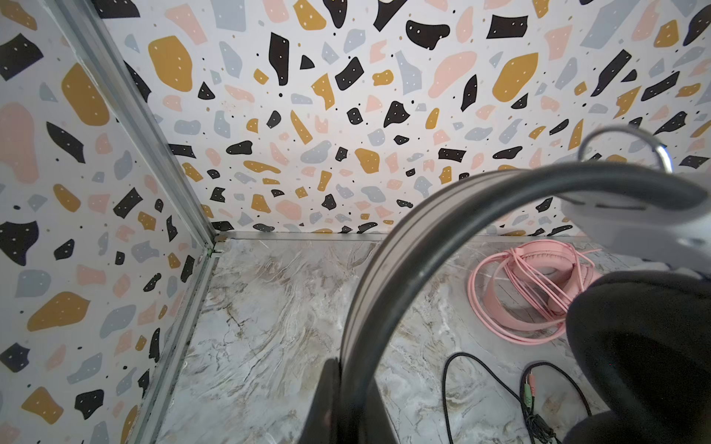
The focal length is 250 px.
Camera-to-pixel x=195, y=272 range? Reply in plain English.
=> 562 mm, roughly.
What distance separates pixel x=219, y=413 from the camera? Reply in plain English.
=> That's 378 mm.
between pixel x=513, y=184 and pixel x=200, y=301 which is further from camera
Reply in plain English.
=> I think pixel x=200, y=301.
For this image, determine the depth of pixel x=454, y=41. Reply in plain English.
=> Roughly 345 mm from the viewpoint.
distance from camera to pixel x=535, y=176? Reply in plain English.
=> That's 62 mm.
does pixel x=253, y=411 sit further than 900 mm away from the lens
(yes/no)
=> no
